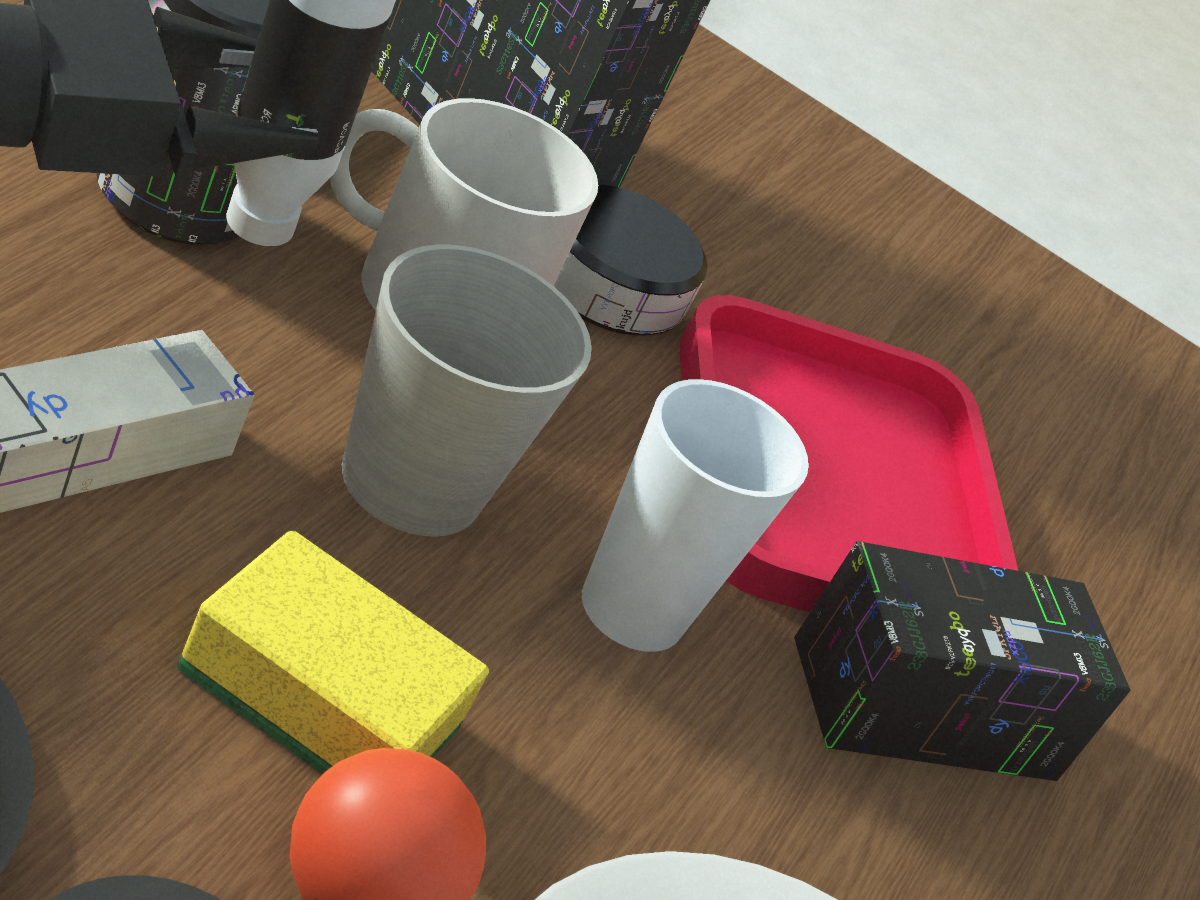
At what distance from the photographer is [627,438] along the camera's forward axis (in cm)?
100.4

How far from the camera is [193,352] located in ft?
2.86

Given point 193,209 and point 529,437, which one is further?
point 193,209

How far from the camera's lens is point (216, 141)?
2.731 feet

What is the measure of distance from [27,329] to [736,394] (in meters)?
0.30

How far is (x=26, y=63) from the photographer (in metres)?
0.80

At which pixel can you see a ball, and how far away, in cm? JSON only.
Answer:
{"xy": [388, 831], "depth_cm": 69.4}

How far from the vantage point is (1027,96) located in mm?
3437

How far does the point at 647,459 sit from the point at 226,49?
244mm

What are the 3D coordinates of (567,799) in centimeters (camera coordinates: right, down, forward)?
(-1.3, 13.5, 82.0)

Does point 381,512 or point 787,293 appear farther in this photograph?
point 787,293

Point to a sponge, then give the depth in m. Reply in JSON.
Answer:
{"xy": [328, 659], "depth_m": 0.774}

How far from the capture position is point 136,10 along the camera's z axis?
0.85m

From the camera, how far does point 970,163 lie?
10.434 feet

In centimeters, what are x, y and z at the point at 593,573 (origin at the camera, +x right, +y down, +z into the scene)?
(-0.3, 5.2, 89.6)

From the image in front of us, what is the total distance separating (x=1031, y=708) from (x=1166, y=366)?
421mm

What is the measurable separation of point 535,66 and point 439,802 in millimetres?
472

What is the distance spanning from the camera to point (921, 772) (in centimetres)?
91.0

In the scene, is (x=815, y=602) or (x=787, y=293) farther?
(x=787, y=293)
